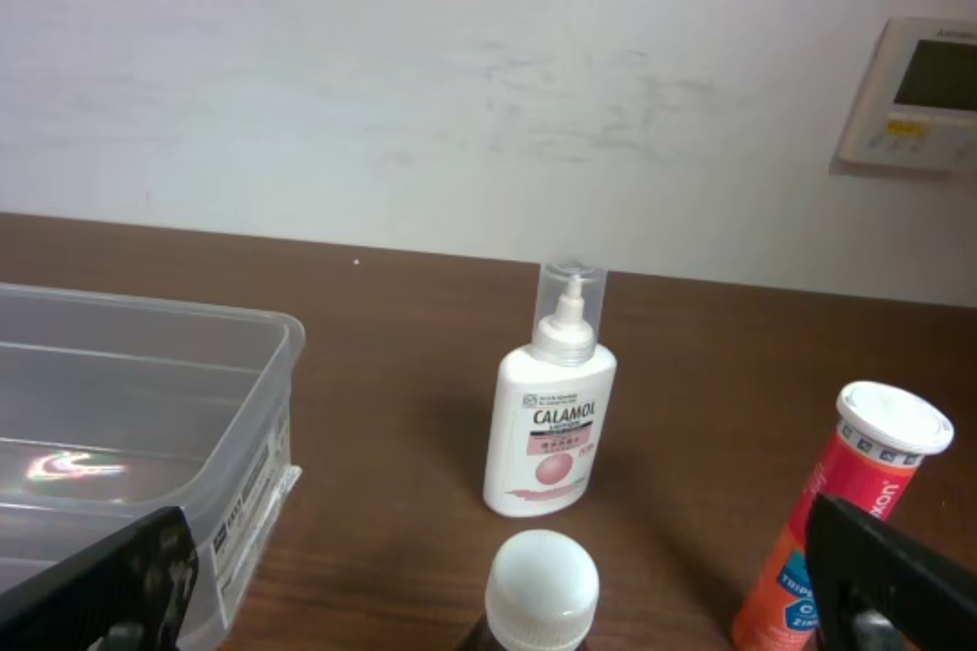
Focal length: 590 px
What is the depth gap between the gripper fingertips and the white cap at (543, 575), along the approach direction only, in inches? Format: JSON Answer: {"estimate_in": 1.8}
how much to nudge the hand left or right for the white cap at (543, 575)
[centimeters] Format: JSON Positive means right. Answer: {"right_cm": 1.8}
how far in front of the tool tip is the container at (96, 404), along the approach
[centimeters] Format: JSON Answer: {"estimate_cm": 19.6}
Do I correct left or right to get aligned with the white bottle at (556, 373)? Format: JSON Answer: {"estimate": "right"}
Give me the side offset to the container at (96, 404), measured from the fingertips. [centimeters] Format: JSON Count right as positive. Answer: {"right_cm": -20.7}
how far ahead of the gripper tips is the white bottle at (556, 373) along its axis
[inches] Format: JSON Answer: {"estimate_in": 6.7}
